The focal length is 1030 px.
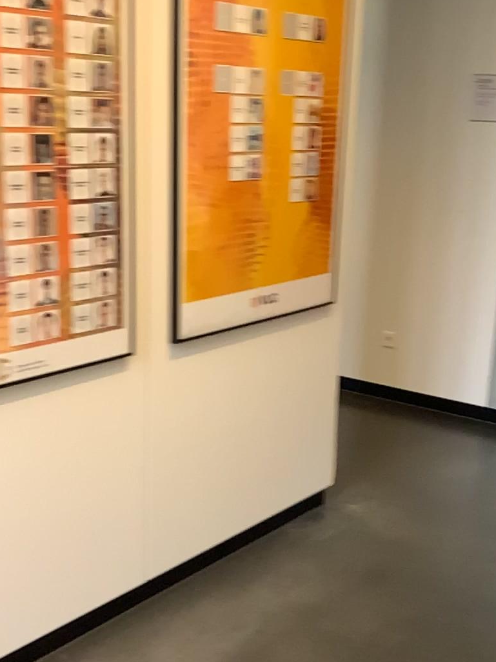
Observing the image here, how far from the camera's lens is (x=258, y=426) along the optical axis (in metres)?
3.70

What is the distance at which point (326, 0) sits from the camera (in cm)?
358

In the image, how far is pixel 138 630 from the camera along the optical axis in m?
3.09

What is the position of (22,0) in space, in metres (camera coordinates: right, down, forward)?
(-0.53, -0.77, 2.50)

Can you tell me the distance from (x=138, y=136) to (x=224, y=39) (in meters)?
0.49

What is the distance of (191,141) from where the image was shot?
3.12m

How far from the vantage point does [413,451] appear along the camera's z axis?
477cm

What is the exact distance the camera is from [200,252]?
3.26 meters

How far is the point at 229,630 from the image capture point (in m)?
3.11

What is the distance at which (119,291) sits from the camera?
2.96 m

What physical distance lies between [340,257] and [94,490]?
2.34m

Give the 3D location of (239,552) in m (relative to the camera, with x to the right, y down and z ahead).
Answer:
(-0.03, 0.79, 3.64)

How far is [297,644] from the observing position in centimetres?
304

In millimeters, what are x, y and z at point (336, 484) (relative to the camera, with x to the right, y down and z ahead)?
(374, 652, 4322)
